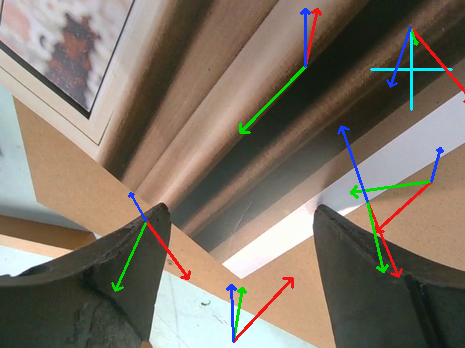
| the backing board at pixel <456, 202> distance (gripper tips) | 91 millimetres |
